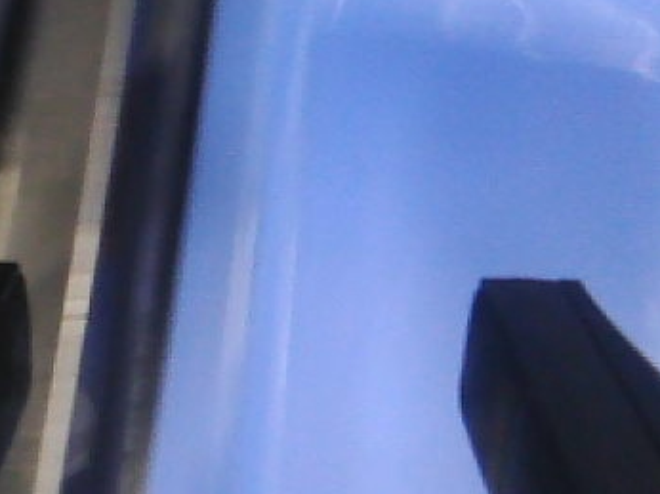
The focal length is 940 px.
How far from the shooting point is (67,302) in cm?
20.7

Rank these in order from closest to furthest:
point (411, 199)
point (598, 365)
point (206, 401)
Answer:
point (598, 365) → point (206, 401) → point (411, 199)

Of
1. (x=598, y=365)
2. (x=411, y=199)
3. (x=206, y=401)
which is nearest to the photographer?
(x=598, y=365)

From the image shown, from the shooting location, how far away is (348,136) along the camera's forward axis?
24.7cm

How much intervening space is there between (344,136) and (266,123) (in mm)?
26

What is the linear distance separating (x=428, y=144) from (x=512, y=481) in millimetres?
167

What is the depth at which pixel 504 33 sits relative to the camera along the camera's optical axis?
0.26 meters

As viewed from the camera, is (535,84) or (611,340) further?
(535,84)

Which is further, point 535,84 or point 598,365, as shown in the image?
point 535,84

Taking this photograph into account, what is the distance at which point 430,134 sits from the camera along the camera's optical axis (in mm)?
257

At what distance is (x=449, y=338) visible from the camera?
0.26 metres

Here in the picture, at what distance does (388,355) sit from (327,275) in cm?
2.6

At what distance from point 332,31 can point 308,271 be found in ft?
0.21

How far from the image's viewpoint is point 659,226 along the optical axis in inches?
11.08

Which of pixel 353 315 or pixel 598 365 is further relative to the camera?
pixel 353 315

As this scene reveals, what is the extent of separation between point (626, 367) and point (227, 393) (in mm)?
128

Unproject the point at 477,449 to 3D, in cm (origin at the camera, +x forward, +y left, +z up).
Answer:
(11.4, -1.7, -2.3)

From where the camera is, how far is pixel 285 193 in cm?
23.4

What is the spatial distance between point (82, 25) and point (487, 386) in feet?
0.52

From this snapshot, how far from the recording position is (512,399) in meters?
0.10

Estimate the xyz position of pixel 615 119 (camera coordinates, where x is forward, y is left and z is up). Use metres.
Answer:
(0.263, -0.077, 0.035)

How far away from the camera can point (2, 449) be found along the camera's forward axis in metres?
0.11

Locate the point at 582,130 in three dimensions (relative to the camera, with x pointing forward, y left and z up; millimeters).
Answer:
(263, -68, 32)
